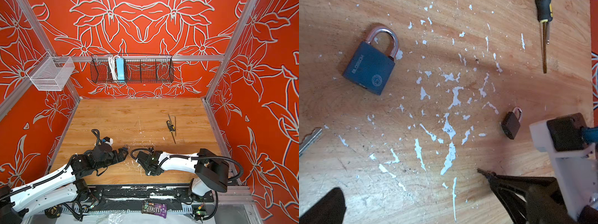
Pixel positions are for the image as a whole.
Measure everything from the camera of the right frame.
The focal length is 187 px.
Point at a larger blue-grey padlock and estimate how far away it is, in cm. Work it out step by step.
Pixel: (369, 69)
Opposite edges: (360, 86), (391, 30)
Size in pixels = sqrt((391 - 360)^2 + (86 - 30)^2) = 64 px
True size: about 6.4 cm
Depth = focal length * true size / size in pixels = 187 * 6.4 / 64 = 18.7 cm
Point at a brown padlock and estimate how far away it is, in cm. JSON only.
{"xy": [512, 123], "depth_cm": 30.1}
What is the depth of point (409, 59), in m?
0.213
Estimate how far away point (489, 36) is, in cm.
29.5
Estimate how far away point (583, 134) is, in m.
0.182
